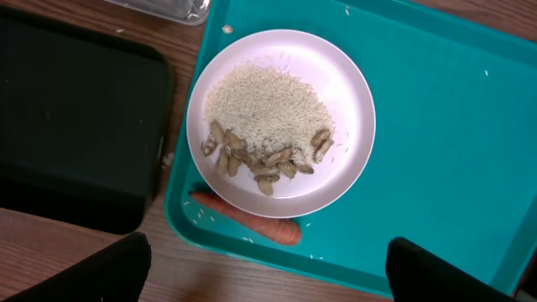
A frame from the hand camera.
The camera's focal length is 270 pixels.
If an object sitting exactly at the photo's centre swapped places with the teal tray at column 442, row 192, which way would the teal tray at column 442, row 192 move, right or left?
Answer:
left
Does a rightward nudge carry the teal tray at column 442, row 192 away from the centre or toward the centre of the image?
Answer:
away from the centre
